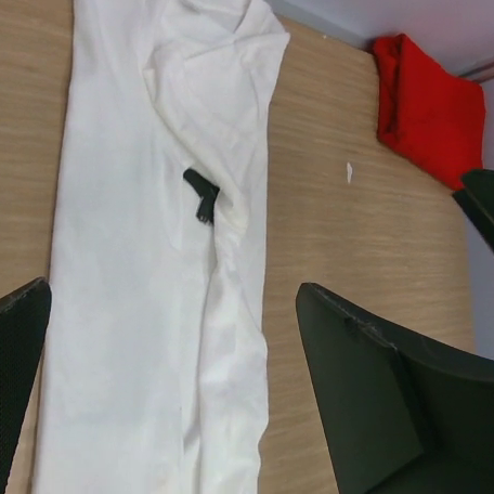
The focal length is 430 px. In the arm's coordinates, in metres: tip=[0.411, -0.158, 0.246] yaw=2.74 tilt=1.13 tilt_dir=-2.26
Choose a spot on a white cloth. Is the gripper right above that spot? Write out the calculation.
White cloth: at (155, 386)
Spot straight below the gripper: (32, 299)
Offset right in the picture ≈ 0.115 m
Offset up in the picture ≈ -0.078 m
Picture right, in the arm's axes = (cos(yaw), sin(yaw)) = (cos(2.74), sin(2.74)) = (-0.920, 0.391)
Picture up, in the arm's axes = (-sin(yaw), cos(yaw)) = (-0.391, -0.920)
Move = offset right * picture right + offset up * picture up = 0.115 * (-0.920, 0.391) + (-0.078) * (-0.391, -0.920) = (-0.075, 0.117) m
Target = tip + move = (0.411, -0.158) + (-0.075, 0.117) = (0.336, -0.041) m
Distance to move = sqrt((-0.075)^2 + 0.117^2) = 0.139 m
Lined up (within 0.02 m)? 0.139 >= 0.02, so no
